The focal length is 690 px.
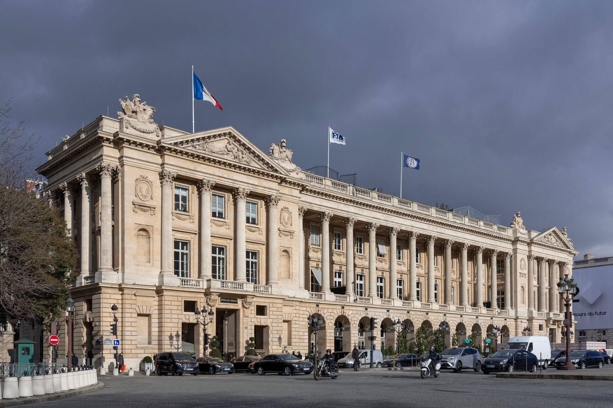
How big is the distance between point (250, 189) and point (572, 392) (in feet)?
126

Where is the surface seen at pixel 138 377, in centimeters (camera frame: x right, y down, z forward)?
(-1024, 1057, 4203)

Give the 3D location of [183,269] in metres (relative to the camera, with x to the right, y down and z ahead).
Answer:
(-9.93, 5.27, 55.84)

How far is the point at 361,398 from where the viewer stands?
23.1 metres

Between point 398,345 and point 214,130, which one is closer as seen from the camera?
point 214,130

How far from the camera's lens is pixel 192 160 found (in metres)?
55.8

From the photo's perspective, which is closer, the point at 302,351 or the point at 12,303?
the point at 12,303

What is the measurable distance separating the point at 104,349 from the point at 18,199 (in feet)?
66.6

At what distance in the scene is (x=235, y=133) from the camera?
5847 cm

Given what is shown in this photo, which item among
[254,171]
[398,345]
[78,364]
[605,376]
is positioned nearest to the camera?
[605,376]

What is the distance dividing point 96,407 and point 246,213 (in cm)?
4027

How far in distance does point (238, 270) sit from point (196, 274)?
3.73m

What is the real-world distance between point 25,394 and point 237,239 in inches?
1378

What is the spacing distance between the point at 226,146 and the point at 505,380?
106ft

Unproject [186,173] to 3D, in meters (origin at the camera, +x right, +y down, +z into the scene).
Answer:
(-9.61, -2.47, 55.22)

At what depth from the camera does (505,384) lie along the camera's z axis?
102ft

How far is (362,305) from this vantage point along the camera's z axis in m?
71.4

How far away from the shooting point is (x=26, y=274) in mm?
36844

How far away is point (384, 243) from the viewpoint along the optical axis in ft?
261

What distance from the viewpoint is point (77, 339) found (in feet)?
172

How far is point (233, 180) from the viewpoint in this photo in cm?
5881

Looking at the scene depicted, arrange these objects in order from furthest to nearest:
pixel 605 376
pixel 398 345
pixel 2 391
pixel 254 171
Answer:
pixel 398 345 → pixel 254 171 → pixel 605 376 → pixel 2 391

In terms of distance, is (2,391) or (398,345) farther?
(398,345)
